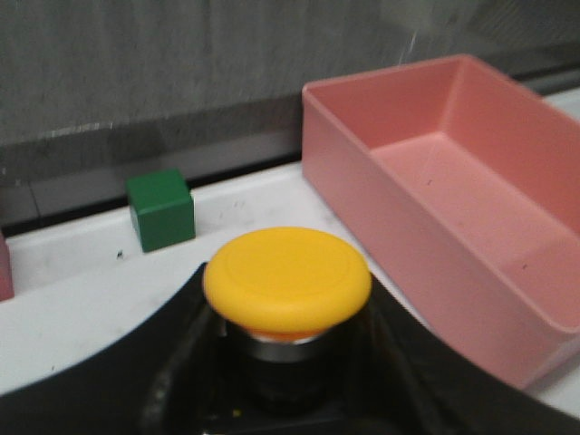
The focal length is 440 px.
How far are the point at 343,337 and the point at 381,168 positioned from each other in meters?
0.27

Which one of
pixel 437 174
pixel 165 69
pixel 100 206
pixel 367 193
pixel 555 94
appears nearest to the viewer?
pixel 367 193

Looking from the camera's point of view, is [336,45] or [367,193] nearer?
[367,193]

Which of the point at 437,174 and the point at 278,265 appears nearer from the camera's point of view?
the point at 278,265

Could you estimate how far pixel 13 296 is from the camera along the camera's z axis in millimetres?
355

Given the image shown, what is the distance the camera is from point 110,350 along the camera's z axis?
7.5 cm

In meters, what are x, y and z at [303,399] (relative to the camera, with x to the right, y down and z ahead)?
(0.003, 0.045, 0.100)

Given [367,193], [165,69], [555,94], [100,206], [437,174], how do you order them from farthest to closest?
1. [555,94]
2. [437,174]
3. [165,69]
4. [100,206]
5. [367,193]

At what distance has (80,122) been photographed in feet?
1.25

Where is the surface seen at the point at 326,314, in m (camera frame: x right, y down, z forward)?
(0.007, 0.024, 0.091)

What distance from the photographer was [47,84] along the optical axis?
42.2 cm

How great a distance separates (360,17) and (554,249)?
40.6cm

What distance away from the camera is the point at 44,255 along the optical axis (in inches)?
15.40

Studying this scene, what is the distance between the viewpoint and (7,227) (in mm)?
401

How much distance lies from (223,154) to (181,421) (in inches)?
15.90

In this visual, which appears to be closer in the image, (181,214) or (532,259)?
(181,214)

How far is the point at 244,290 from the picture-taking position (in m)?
0.09

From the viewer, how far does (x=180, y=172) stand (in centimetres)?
45.5

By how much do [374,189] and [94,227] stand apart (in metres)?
0.26

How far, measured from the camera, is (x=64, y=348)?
32.8 centimetres

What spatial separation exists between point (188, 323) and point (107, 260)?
339mm

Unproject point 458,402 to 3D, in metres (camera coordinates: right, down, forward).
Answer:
(0.024, 0.030, 0.065)

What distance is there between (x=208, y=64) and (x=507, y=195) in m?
0.37
